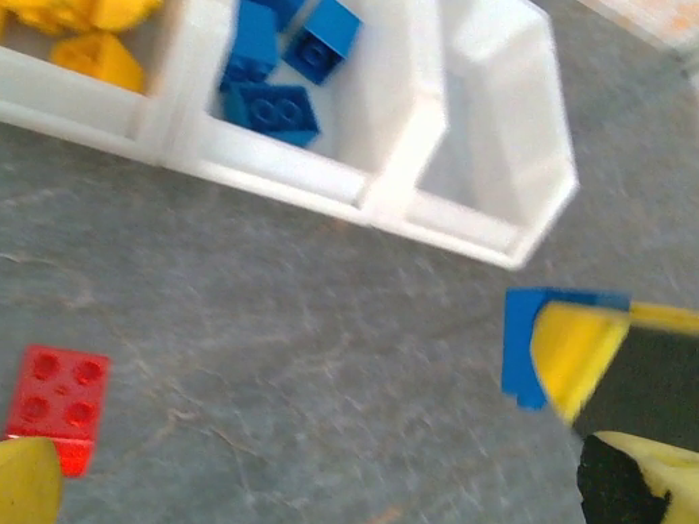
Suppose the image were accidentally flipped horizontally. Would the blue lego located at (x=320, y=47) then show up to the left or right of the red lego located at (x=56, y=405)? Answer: left
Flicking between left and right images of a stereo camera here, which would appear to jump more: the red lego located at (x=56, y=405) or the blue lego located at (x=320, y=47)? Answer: the red lego
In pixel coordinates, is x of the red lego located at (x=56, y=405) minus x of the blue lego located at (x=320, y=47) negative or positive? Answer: negative
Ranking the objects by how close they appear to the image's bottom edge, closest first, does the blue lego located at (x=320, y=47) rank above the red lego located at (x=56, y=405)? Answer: no
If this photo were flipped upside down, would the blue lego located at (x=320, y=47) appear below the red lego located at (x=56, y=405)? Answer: yes
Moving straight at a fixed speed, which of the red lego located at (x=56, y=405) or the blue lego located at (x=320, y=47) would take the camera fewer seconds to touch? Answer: the red lego
